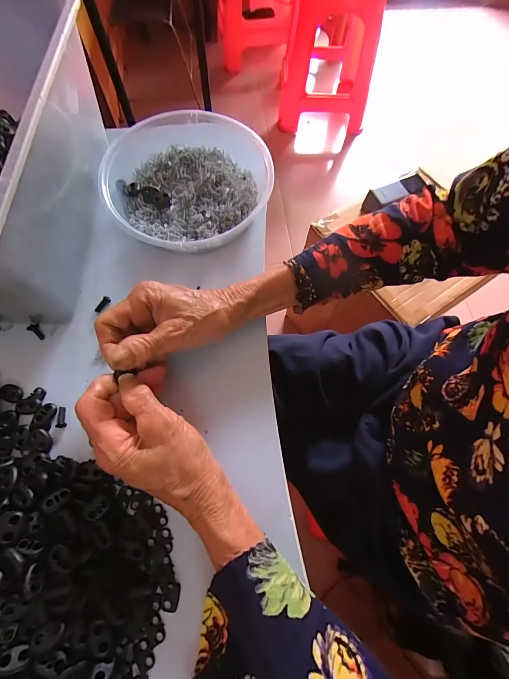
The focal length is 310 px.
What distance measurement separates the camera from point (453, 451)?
286mm

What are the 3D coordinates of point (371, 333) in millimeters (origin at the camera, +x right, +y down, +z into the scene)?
(172, -9, 449)

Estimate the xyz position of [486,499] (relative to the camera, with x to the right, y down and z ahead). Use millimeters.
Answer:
(171, 118, 227)

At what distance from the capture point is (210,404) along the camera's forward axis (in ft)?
0.967

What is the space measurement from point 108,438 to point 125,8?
1.664m

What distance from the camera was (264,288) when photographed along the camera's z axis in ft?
0.915

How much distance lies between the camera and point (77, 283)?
0.320m

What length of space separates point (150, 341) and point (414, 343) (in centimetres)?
35.6

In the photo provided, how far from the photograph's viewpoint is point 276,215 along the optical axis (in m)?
1.355

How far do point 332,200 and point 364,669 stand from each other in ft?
5.515

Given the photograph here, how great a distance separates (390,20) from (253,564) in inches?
102.45

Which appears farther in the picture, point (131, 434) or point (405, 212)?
point (405, 212)

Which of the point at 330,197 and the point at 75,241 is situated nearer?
the point at 75,241

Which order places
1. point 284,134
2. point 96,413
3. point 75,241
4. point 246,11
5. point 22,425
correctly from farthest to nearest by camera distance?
point 246,11, point 284,134, point 75,241, point 22,425, point 96,413

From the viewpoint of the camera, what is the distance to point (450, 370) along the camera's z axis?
13.05 inches

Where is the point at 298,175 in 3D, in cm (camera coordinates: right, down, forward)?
(20.1, -74.3, 139.3)

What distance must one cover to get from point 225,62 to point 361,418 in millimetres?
1988

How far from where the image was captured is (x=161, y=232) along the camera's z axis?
1.121 ft

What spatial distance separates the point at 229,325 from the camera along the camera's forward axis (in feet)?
0.896

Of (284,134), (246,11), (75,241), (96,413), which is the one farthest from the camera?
(246,11)

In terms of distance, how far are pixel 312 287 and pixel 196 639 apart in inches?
11.64

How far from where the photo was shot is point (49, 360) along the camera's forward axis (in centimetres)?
30.4

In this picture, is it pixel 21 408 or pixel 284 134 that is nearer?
pixel 21 408
